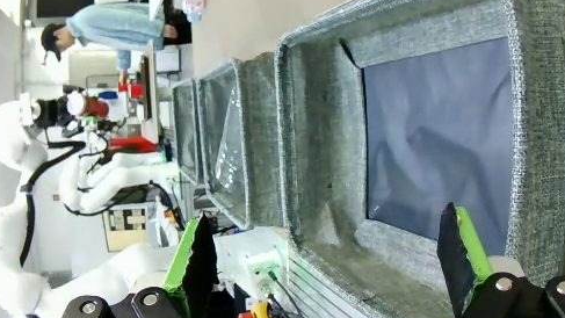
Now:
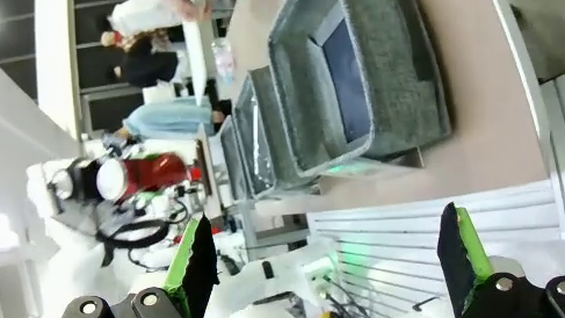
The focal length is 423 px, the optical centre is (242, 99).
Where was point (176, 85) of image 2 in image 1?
out of view
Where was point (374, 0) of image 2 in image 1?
[550, 123]
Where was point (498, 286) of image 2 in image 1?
on the gripper
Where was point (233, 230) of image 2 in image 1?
[168, 157]
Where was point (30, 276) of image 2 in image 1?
out of view
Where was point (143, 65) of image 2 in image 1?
out of view
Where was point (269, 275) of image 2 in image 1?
hidden
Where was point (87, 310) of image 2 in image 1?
on the gripper
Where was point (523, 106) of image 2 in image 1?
out of view
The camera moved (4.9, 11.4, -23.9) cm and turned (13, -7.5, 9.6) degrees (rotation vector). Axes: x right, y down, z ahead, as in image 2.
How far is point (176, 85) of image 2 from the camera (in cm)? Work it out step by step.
In image 1: out of view, so can't triangulate
Estimated depth ~ 517.3 cm
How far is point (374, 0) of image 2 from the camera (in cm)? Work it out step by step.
In image 1: (550, 123)
Lens distortion: too large to triangulate
Estimated depth ~ 38.3 cm
